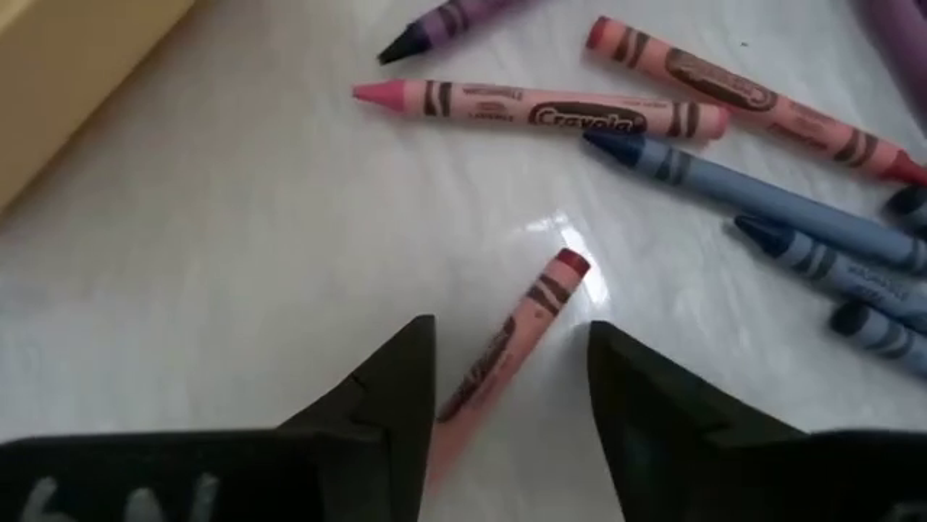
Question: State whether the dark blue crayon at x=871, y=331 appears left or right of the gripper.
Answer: right

